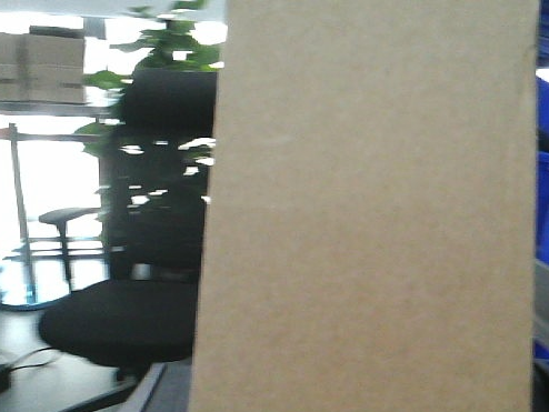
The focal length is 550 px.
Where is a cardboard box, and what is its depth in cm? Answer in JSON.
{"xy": [361, 278], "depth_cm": 8.4}
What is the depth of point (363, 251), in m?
0.084
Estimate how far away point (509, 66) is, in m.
0.083
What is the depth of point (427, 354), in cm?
8.4
